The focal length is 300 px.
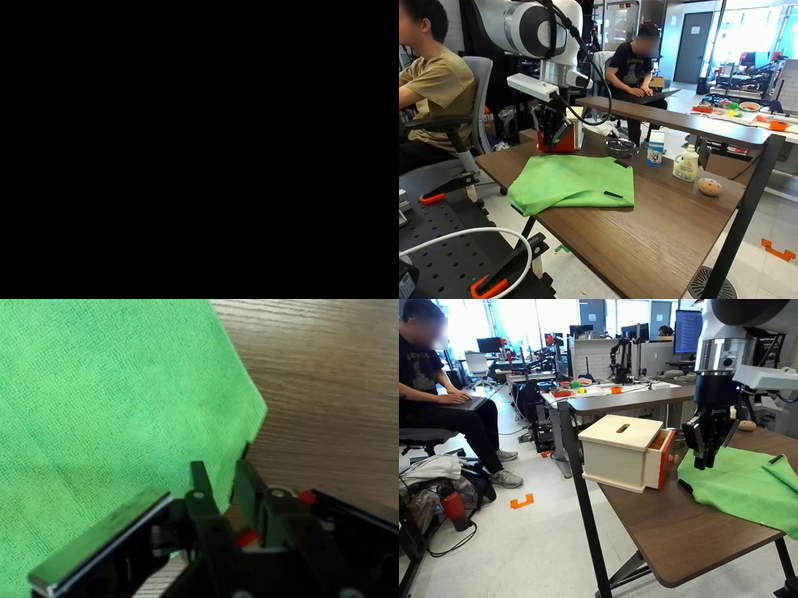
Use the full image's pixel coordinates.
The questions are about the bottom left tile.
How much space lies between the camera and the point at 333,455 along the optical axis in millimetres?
241

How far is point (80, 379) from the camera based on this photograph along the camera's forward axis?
189 millimetres

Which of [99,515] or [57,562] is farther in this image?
[99,515]

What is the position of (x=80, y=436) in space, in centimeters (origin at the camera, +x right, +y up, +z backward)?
(-8.0, 0.8, -19.8)

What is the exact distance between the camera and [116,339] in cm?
18.8

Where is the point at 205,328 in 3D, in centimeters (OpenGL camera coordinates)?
(0.4, 7.8, -19.9)

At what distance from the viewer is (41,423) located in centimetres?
19.1

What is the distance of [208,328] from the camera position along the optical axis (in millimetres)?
199

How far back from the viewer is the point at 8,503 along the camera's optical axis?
198mm

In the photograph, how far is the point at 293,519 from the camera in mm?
104

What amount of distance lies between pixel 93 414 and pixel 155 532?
11.3 cm

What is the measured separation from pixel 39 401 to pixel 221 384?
0.396 ft

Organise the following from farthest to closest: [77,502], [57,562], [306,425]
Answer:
[306,425], [77,502], [57,562]

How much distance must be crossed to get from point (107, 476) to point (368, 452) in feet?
0.655

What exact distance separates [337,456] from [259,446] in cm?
6.3

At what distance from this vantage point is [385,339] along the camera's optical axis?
0.745ft

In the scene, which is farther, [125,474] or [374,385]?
[374,385]

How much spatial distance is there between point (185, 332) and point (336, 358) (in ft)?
0.355

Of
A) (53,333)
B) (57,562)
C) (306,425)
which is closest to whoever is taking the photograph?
(57,562)

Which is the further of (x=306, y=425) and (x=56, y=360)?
(x=306, y=425)

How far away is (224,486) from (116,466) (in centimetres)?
8.0

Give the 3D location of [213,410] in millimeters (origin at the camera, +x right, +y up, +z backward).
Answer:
(9, 26, -214)

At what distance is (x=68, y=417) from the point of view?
0.635 feet
